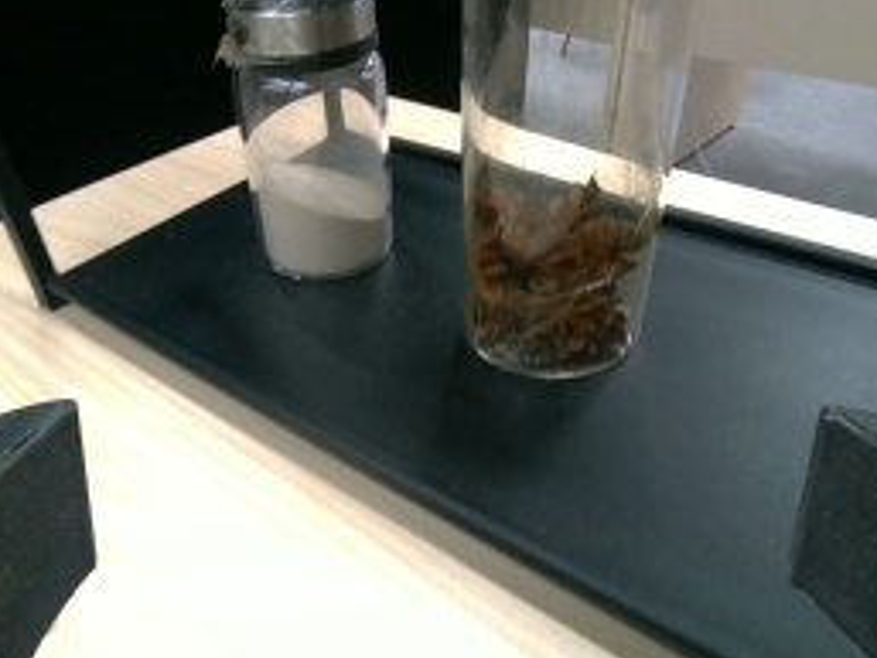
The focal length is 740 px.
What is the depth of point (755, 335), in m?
0.269
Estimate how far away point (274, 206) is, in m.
0.300
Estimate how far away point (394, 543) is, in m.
0.220
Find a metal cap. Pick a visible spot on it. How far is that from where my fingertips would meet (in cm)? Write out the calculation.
Where the fingertips would meet: pixel (426, 418), depth ≈ 11.2 cm
Metal cap: pixel (302, 15), depth ≈ 25.0 cm
Forward = object depth − fingertip depth = 25.0 − 11.2 = 13.8 cm
Right of the fingertips ≈ -3.1 cm
Down from the fingertips ≈ -12.9 cm
Total distance = √(forward² + right² + down²) = √(13.8² + (-3.1)² + (-12.9)²) = 19.1 cm
